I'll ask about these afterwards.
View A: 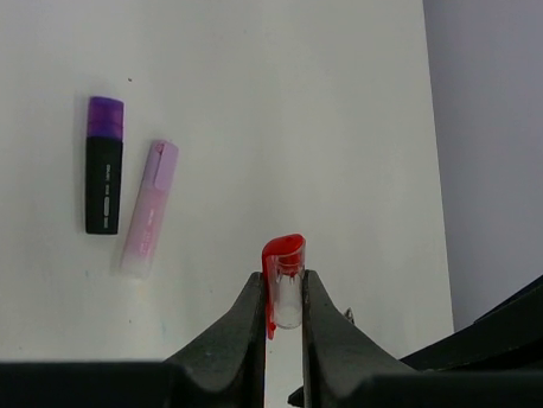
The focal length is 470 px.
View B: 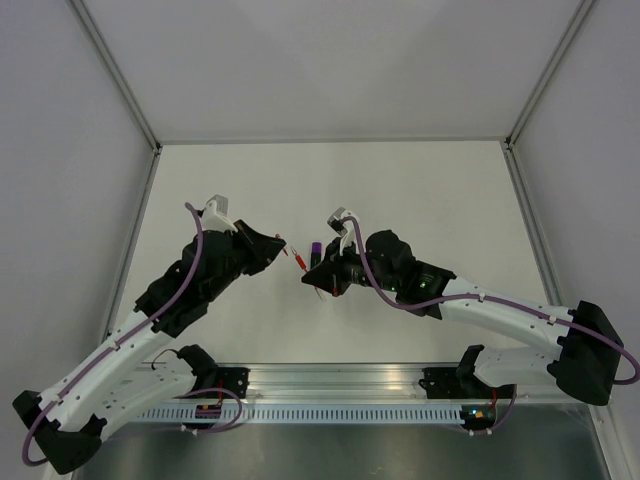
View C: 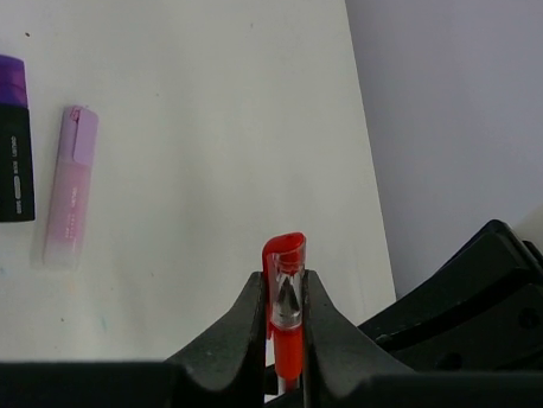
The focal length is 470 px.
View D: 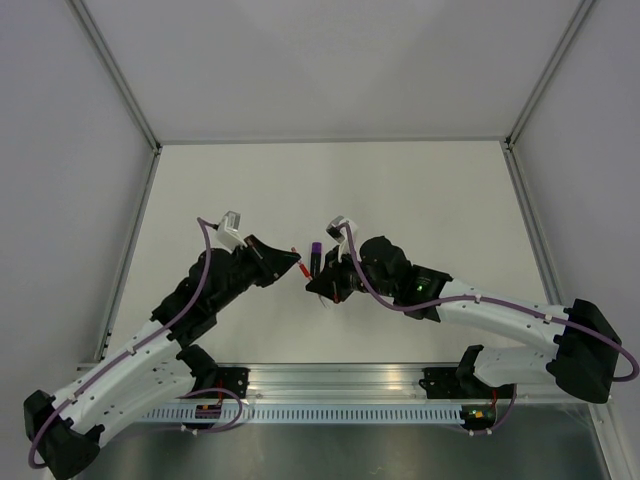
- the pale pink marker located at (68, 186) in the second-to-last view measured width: 0.02 m.
